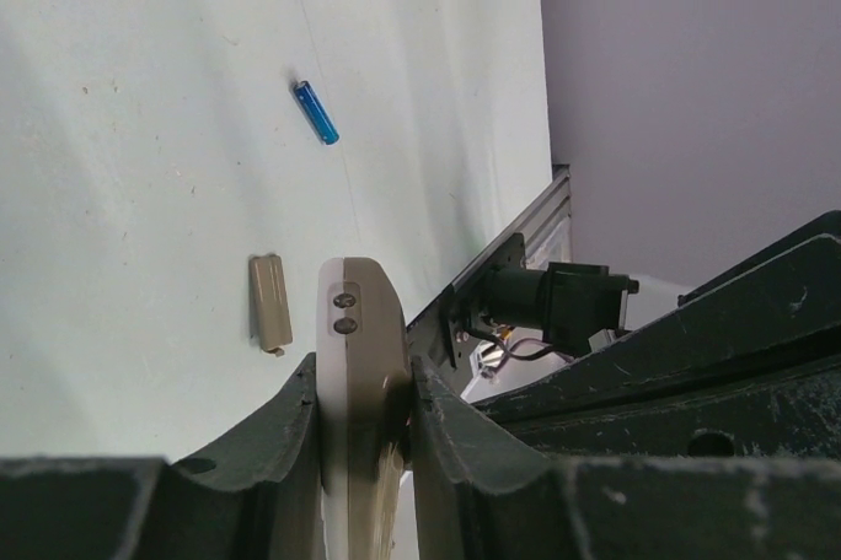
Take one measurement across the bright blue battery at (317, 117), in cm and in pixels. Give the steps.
Physical size ≈ 4.3 cm
Opposite edges: (298, 82), (332, 143)
Size in pixels = √((332 − 298)² + (143 − 82)²) = 70 px
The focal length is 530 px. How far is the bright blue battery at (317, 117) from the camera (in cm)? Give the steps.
Distance from the camera = focal length × physical size ÷ size in pixels = 530 × 4.3 ÷ 70 = 32.6 cm
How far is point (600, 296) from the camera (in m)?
0.477
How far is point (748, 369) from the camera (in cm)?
12.7
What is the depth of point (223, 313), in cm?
30.1
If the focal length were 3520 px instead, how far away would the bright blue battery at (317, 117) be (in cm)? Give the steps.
Distance from the camera = focal length × physical size ÷ size in pixels = 3520 × 4.3 ÷ 70 = 216.2 cm
